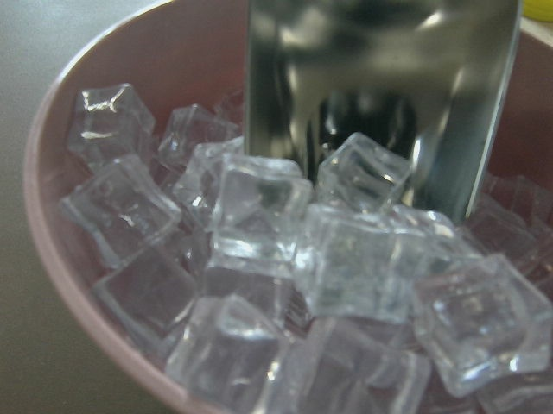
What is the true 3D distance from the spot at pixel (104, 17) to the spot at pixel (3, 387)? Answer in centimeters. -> about 29.6 cm
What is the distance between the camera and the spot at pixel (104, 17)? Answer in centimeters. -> about 33.7 cm
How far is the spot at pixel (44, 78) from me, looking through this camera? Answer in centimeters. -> about 28.2 cm
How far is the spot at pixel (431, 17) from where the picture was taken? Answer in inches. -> about 6.0 in
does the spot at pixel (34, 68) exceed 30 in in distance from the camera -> no
